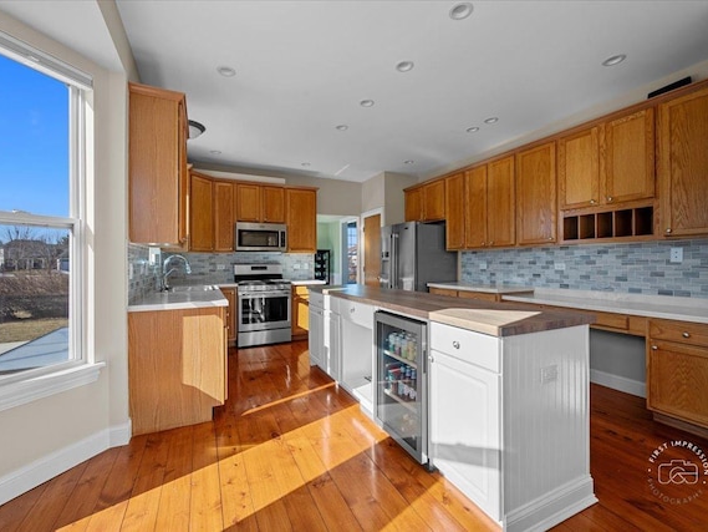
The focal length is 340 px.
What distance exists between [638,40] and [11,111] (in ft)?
12.3

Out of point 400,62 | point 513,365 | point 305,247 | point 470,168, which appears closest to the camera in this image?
point 513,365

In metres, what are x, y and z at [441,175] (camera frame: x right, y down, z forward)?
(1.31, -1.37, 5.17)

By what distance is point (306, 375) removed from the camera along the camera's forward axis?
11.4 ft

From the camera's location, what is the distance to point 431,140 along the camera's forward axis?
167 inches

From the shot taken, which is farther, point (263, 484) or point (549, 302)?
point (549, 302)

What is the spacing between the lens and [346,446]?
2.13 metres

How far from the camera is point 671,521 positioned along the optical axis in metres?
1.52

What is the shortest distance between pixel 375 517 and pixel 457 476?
1.42ft

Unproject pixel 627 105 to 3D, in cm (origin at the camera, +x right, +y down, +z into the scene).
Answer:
(242, -142, 304)

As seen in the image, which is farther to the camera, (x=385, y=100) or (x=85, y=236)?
(x=385, y=100)

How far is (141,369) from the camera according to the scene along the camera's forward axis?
7.40ft

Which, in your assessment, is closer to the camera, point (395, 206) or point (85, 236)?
point (85, 236)

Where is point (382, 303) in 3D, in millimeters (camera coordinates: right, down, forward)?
(182, 238, 2183)

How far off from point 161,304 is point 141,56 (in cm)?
179

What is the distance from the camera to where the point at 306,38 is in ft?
7.45

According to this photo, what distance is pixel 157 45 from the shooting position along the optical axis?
2321 mm

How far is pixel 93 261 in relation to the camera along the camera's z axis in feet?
6.75

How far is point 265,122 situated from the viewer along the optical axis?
12.0 ft

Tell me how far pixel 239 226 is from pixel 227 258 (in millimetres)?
616

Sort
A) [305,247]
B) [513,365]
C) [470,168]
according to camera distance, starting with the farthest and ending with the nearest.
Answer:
[305,247], [470,168], [513,365]

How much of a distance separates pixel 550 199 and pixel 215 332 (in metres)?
3.30

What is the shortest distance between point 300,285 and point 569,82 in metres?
3.90
